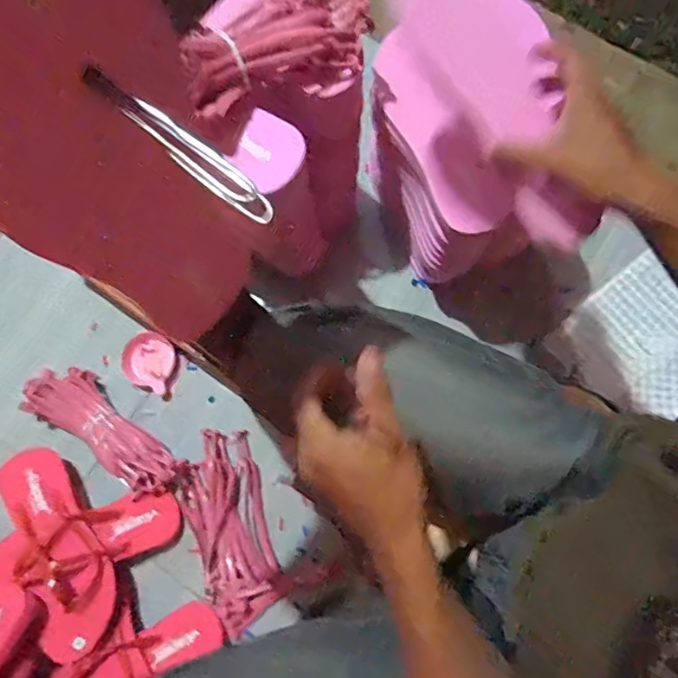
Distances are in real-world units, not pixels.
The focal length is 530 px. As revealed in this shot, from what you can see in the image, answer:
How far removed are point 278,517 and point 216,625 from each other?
0.475 feet

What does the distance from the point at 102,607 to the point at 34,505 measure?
14.6 centimetres

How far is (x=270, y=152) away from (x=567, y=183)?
0.811 feet

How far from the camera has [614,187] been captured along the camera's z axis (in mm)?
377

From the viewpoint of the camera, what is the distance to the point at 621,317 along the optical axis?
0.72m

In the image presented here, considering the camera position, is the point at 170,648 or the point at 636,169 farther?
the point at 170,648

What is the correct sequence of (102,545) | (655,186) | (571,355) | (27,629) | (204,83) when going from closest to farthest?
1. (655,186)
2. (204,83)
3. (27,629)
4. (102,545)
5. (571,355)

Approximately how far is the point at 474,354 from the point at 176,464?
1.299 ft

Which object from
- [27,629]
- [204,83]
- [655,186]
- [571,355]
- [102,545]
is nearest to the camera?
[655,186]

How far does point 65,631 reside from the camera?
595mm

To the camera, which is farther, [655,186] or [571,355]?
[571,355]

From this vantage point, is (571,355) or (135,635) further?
(571,355)

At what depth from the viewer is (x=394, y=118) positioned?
0.56m

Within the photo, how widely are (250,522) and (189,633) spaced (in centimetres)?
14.3

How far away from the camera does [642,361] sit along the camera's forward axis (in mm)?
713

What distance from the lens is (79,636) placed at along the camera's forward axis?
597 mm

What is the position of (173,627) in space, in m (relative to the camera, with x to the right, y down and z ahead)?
(-0.199, 0.346, 0.640)

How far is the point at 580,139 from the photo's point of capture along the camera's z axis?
1.235 ft

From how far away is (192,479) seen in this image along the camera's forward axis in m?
0.69

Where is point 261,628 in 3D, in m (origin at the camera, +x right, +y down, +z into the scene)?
(-0.097, 0.362, 0.667)

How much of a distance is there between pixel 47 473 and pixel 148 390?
0.509 feet

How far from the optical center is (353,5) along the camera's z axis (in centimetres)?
48.2

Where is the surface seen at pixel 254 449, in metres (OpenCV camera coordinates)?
(-0.111, 0.145, 0.698)
